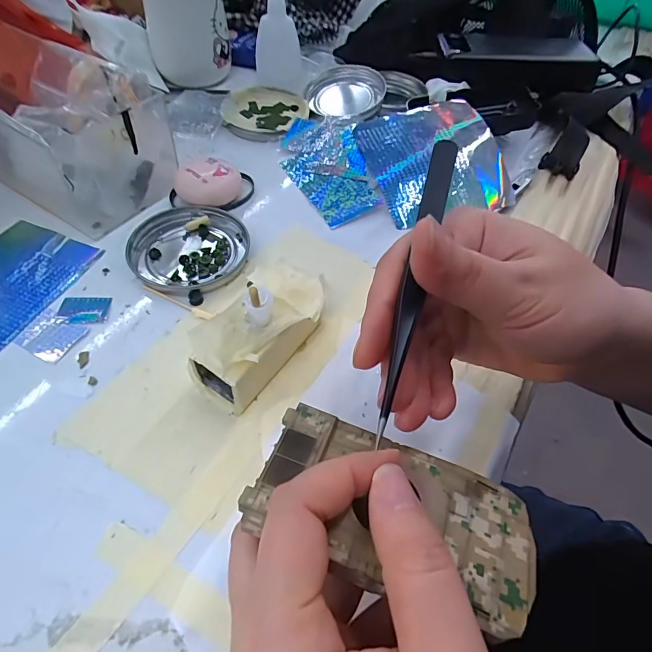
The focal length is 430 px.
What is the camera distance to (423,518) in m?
0.13

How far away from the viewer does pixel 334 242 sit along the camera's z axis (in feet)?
1.02

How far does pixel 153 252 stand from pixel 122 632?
0.21m

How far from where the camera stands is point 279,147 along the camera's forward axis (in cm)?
37.6

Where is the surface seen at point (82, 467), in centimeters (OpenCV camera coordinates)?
(-11.8, 6.9, 20.8)

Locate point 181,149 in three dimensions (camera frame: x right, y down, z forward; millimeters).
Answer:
(-123, -151, 366)

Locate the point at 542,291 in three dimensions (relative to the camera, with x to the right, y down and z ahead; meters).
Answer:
(0.079, -0.013, 0.157)

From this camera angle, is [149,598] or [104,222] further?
[104,222]

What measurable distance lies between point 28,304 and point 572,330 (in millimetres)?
296

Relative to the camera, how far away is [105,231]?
307mm

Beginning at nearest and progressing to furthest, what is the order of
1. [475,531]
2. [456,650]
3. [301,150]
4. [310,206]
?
[456,650] → [475,531] → [310,206] → [301,150]

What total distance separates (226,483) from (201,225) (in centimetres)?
18.5

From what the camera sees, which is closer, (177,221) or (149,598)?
(149,598)

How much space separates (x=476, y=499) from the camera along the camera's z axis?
15.5 centimetres

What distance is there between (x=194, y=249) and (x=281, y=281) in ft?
0.29

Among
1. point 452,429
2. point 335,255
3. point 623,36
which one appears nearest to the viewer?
point 452,429

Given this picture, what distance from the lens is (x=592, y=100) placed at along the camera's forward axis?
0.41m

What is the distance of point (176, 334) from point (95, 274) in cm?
7.7

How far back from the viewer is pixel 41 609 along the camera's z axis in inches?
6.85

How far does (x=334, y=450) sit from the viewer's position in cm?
16.2

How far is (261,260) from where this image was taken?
298mm

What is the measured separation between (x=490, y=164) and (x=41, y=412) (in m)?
0.35

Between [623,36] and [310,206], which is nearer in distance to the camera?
[310,206]
